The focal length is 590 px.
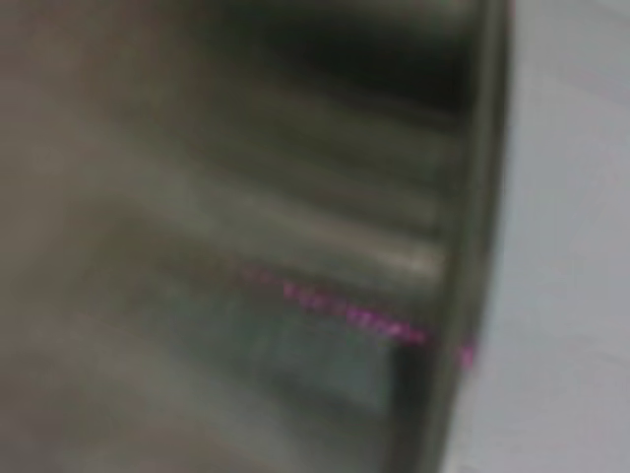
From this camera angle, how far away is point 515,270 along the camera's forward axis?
47.9 centimetres

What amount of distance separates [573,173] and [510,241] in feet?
0.258

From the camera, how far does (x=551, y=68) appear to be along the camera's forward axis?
0.511m

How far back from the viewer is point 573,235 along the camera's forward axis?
485mm

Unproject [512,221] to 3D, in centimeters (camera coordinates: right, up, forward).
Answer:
(15.6, 1.4, 48.9)

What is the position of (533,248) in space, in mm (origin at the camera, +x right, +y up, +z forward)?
(170, -9, 484)

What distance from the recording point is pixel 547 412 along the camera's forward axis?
1.492 ft

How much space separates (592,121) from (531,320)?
176 mm

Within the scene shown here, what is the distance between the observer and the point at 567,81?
509 millimetres

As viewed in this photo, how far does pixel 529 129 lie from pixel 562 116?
0.030 metres

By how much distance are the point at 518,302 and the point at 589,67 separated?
0.688 ft

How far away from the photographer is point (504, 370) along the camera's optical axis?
46.1 centimetres

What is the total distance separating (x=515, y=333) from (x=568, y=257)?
76 mm

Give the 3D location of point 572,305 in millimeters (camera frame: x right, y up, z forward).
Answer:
(197, -54, 472)

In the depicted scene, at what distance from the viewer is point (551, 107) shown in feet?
1.661

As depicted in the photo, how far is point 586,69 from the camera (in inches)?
20.03

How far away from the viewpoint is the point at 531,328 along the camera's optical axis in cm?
46.9
